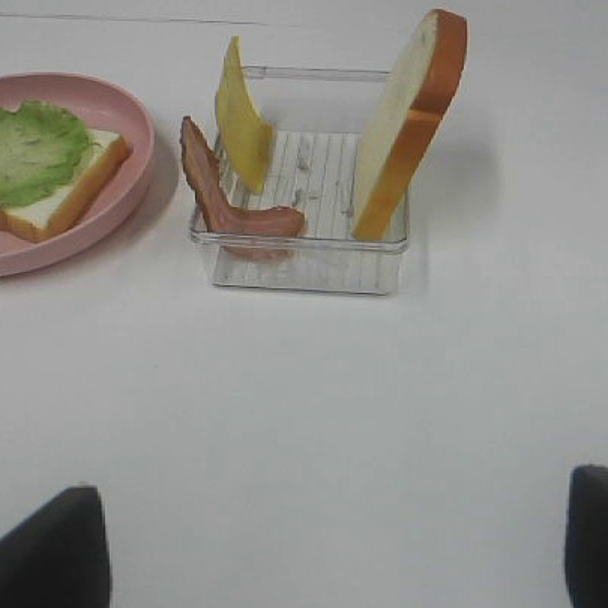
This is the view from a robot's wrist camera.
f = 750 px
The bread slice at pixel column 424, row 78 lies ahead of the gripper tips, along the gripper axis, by 343 mm.
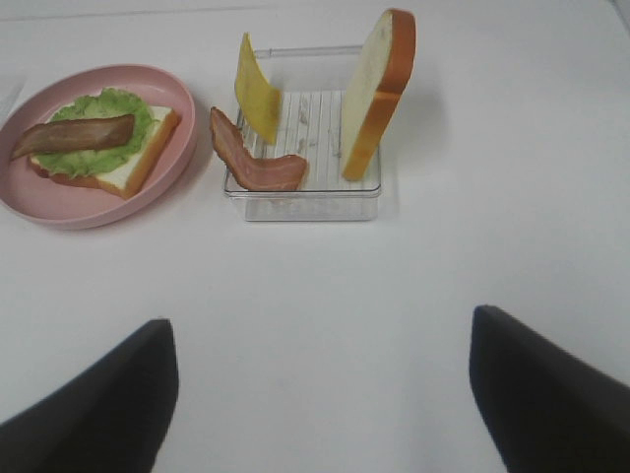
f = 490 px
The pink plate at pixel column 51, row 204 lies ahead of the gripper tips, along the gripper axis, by 348 mm.
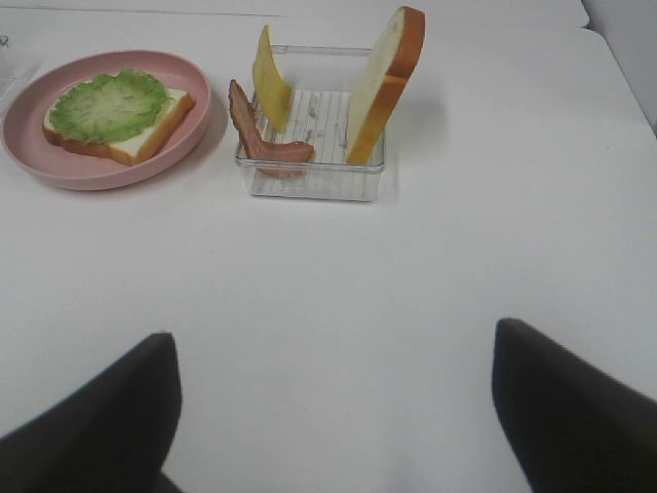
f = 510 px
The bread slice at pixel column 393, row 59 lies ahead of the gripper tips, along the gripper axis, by 342 mm.
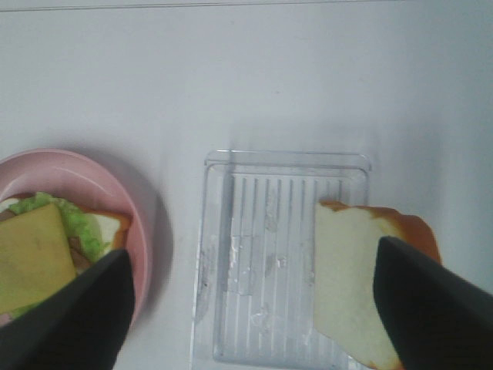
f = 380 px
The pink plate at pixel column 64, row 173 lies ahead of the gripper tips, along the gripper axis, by 249 mm.
